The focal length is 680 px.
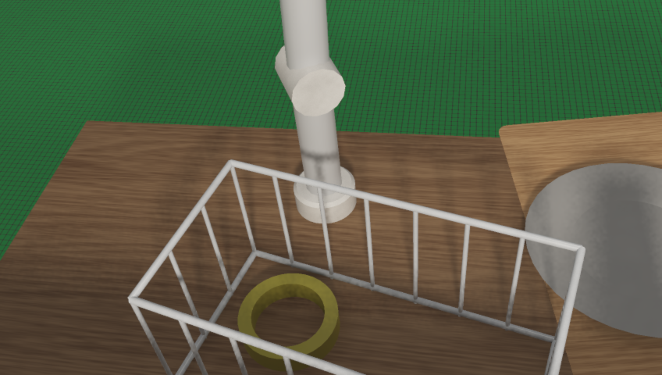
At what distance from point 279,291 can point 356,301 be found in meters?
0.08

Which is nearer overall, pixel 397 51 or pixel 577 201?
pixel 577 201

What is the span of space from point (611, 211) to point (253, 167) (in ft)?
1.36

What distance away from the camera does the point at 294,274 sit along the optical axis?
2.402 ft

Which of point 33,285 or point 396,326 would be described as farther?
point 33,285

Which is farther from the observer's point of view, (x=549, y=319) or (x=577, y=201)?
(x=577, y=201)

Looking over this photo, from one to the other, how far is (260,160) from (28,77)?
2127 millimetres

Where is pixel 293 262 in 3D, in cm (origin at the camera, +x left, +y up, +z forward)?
(4.2, -8.3, 76.3)

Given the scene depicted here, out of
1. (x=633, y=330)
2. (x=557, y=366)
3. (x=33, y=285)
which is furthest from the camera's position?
(x=33, y=285)

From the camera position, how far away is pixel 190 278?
0.77 metres

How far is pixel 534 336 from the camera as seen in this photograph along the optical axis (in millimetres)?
675

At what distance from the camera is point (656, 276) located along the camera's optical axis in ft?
2.34

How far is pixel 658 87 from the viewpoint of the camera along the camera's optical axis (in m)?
2.30

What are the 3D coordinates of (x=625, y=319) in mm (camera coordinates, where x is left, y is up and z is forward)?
(-290, -130, 672)

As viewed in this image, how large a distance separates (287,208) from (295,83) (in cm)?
21.3

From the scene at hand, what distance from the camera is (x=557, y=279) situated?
2.333ft

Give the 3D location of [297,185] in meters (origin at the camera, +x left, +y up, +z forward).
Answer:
(0.039, 0.002, 0.810)

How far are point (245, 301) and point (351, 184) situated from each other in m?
0.19

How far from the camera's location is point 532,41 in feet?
8.36

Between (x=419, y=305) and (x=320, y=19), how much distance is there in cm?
31.1

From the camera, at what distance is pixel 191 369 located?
2.264ft

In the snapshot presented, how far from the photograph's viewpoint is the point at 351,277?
2.438ft

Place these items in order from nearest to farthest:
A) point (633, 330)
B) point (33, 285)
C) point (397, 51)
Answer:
point (633, 330) < point (33, 285) < point (397, 51)
